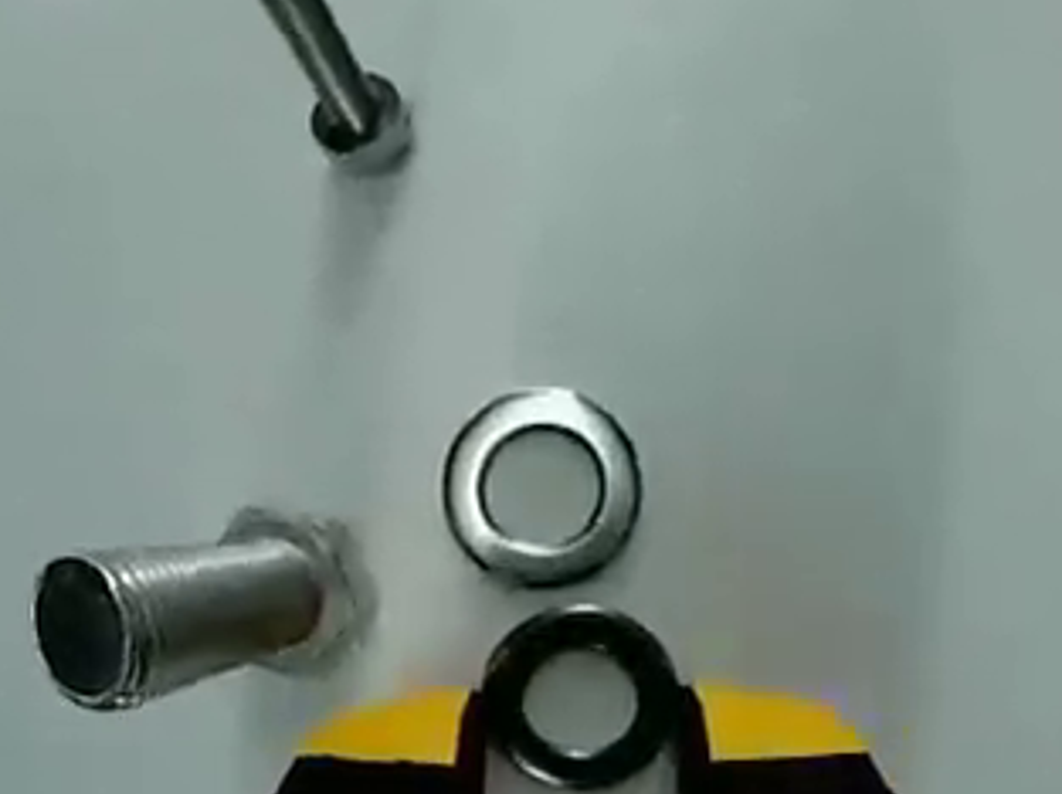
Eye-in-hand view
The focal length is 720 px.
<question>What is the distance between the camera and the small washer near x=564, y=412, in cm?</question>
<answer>13.4 cm.</answer>
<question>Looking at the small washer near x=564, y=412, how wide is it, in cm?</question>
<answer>3.6 cm.</answer>
